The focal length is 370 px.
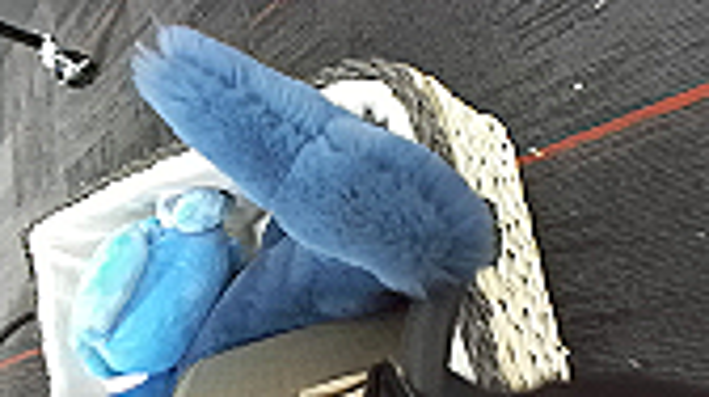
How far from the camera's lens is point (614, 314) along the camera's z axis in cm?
26.3

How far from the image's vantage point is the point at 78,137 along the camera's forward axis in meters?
0.840

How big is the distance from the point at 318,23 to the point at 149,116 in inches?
15.50

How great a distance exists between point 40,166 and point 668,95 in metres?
1.252

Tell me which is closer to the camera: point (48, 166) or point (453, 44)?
point (453, 44)

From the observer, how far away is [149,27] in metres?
0.682

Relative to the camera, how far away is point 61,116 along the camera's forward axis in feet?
2.963

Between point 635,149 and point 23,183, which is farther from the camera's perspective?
point 23,183

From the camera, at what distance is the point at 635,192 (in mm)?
261

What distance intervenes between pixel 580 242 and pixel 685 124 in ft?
0.339

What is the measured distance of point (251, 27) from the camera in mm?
509

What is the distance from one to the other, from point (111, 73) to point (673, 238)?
923 mm

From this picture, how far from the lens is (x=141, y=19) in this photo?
2.299ft

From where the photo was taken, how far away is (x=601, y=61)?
0.279m

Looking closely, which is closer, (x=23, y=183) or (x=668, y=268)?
(x=668, y=268)

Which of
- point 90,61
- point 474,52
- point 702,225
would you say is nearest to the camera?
point 702,225

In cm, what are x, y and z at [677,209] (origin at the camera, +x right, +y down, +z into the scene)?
(22.5, 0.5, 24.7)

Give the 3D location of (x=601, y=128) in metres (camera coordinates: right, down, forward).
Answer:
(0.194, -0.055, 0.276)

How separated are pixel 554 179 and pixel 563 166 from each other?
0.011m

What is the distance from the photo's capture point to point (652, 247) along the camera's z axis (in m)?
0.254

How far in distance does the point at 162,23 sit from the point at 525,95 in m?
0.630

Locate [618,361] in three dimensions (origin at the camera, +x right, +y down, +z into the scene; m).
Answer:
(0.195, 0.113, 0.260)

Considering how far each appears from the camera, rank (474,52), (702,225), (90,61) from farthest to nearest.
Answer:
1. (90,61)
2. (474,52)
3. (702,225)
